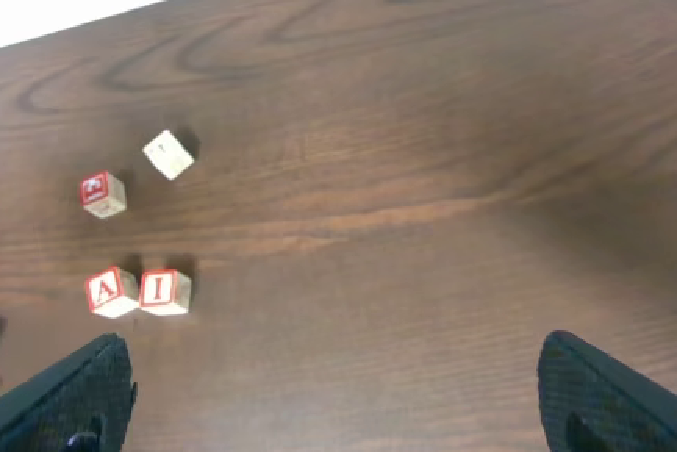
What's the 3D distance the plain pale block located at (x=171, y=158) to the red-marked cube located at (x=102, y=188)? Tell me briefly.
approx 0.07 m
will need to grip the red-marked cube located at (x=102, y=188), how wide is it
Tell me briefly.
Looks like 0.04 m.
If I'm looking through this camera, how far away is the red-marked cube located at (x=102, y=188)? Tell me briefly.
0.47 m.
If I'm looking through this camera, how far away is the plain pale block located at (x=171, y=158)? Tell me briefly.
Close to 0.47 m.
